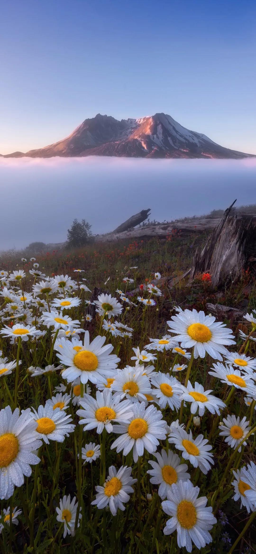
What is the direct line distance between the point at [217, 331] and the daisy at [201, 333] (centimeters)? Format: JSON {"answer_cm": 1.4}
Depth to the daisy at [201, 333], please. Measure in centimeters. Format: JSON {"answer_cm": 26.1}
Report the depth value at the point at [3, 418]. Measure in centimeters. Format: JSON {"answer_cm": 23.9}
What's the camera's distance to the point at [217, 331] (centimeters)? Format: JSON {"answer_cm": 26.3}
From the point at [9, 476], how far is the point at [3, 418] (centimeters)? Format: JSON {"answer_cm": 3.9}
